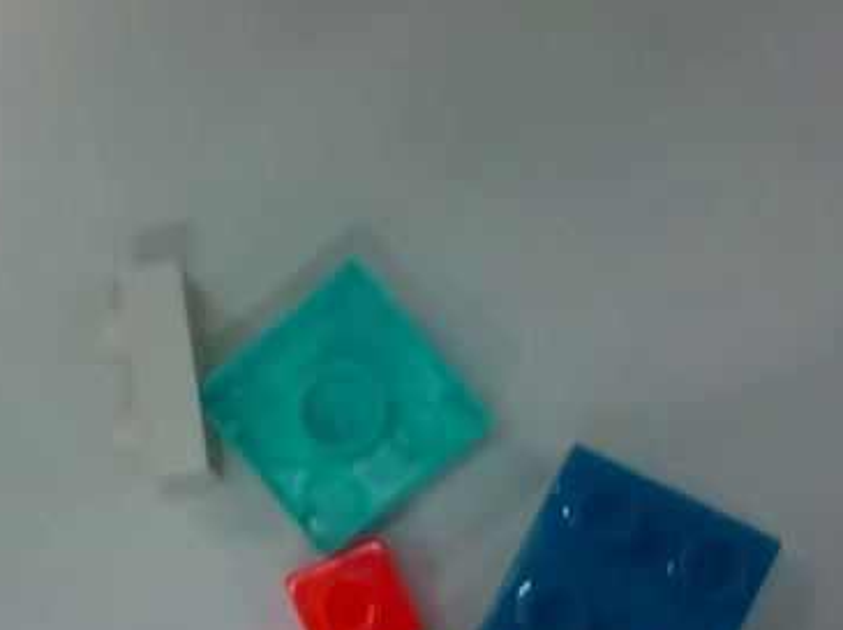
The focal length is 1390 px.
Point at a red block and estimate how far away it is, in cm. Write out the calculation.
Location: (354, 610)
Endpoints: (305, 629), (402, 586)
Apparent size = √((402 − 305)² + (629 − 586)²) = 106 px
Physical size ≈ 1.5 cm
Depth = focal length × physical size / apparent size = 1390 × 1.5 / 106 = 19.7 cm
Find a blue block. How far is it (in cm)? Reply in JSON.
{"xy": [631, 587], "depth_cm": 19.7}
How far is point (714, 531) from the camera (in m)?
0.197
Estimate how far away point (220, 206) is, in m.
0.220
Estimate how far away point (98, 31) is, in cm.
22.5
